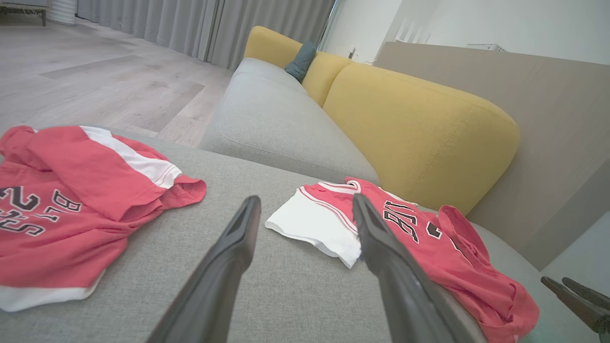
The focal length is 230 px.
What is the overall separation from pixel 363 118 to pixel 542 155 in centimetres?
63.2

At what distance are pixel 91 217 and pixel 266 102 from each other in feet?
2.598

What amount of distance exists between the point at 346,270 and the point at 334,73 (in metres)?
1.614

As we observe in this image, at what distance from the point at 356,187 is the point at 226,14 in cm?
355.5

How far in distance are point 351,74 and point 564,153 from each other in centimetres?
101.7

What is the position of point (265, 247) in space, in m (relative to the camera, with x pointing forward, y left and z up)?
(0.264, 0.044, -0.075)

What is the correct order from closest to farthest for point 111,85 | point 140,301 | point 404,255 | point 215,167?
point 404,255 < point 140,301 < point 215,167 < point 111,85

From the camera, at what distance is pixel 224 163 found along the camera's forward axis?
1.336 feet

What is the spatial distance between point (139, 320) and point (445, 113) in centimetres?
79.2

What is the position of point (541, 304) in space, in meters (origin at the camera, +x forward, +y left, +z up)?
(0.392, -0.424, -0.221)

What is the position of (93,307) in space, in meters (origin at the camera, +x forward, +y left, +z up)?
(0.160, 0.153, -0.091)

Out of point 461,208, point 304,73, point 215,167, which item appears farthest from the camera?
point 304,73

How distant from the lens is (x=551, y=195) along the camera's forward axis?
24.86 inches

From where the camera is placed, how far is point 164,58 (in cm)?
244.6

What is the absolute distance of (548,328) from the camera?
34.0 cm

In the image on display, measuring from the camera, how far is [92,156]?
22.5 centimetres

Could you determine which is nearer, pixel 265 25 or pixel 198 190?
pixel 198 190

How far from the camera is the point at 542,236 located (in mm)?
654

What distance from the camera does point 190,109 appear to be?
1527 mm

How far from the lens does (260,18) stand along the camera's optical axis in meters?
3.079

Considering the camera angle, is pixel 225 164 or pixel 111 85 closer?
pixel 225 164

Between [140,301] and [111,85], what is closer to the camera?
[140,301]

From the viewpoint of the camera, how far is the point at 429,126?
0.697 metres
